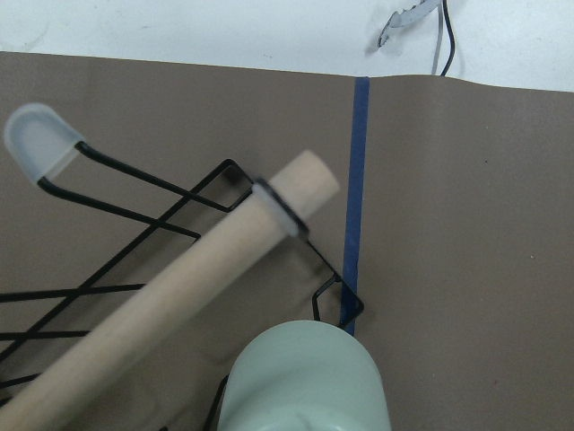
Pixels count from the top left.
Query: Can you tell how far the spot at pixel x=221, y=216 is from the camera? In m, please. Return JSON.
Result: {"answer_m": 0.285}
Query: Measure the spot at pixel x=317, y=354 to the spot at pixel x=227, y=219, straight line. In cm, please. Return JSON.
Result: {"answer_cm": 7.0}
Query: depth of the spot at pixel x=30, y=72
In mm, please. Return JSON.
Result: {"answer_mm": 297}
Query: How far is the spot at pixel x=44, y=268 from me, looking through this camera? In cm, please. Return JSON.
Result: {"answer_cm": 28.6}
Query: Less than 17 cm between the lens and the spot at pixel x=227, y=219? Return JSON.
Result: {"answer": true}
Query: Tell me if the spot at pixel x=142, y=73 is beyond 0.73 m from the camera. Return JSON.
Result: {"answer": false}
